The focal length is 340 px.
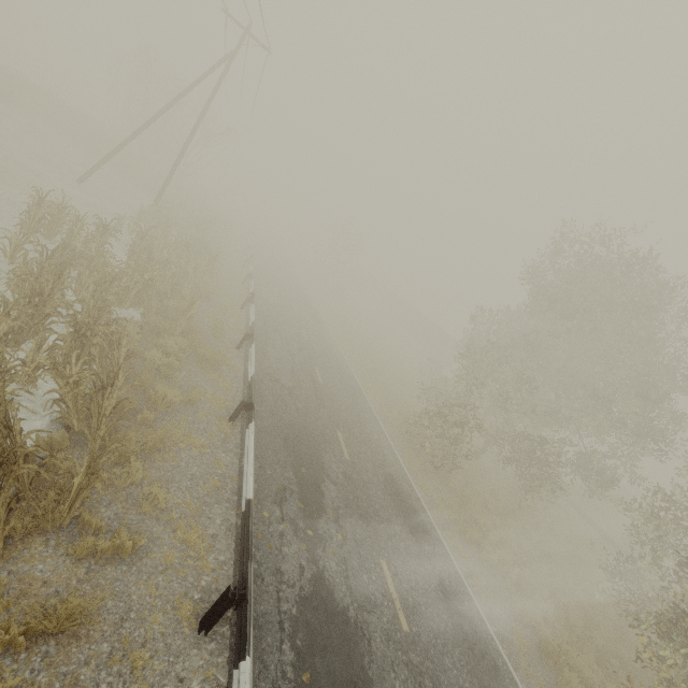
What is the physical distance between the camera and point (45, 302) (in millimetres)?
7801

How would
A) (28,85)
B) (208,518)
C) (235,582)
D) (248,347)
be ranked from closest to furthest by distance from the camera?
(235,582)
(208,518)
(248,347)
(28,85)

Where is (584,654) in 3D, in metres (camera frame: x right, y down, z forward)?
(7.87, 10.16, 11.27)

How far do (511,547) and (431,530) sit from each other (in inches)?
232

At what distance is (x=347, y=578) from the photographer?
7355 mm

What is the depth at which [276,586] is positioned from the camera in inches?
247

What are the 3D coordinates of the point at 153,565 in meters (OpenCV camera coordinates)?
(-3.02, 3.52, 5.45)

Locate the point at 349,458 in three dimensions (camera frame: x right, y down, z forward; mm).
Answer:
(203, 3924, 11789)

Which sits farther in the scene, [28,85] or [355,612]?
[28,85]

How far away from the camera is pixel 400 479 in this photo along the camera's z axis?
1306 centimetres

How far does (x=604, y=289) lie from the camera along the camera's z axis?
16.7m

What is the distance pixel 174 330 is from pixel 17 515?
7.55 metres

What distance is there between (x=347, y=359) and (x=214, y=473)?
16.6 m

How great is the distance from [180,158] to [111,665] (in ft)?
74.2

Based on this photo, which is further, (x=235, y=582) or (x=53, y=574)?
(x=235, y=582)

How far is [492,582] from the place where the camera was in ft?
38.0

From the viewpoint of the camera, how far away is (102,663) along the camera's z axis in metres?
4.20

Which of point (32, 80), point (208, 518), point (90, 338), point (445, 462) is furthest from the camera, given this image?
point (32, 80)

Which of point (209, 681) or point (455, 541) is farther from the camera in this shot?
point (455, 541)

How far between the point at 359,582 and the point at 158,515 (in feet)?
14.5

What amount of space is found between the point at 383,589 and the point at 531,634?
21.3 feet

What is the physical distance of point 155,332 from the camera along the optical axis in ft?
36.9
